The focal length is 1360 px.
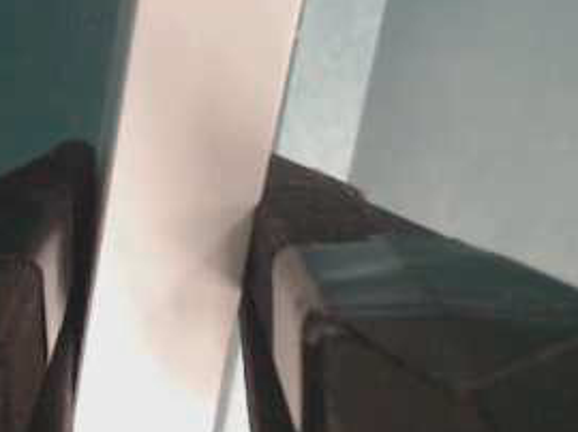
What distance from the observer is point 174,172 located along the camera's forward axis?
0.432 ft

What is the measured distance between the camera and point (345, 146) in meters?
0.22

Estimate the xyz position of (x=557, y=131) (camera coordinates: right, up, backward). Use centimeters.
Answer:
(4.2, 1.3, -21.9)

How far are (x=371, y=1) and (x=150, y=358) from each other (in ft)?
0.28

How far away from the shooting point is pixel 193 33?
0.413ft

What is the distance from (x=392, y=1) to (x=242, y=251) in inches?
3.18

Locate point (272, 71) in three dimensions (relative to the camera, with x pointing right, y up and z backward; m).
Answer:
(-0.001, 0.014, -0.129)

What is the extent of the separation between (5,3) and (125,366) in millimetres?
79

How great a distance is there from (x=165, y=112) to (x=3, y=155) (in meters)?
0.09

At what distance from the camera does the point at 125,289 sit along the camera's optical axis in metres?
0.14

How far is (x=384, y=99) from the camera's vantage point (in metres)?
0.21

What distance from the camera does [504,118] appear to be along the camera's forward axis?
0.22m

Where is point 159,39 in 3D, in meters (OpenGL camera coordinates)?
(-0.012, 0.016, -0.126)

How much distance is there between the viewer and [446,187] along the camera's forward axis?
0.727 ft

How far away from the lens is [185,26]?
12.6 cm

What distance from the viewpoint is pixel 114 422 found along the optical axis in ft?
0.47
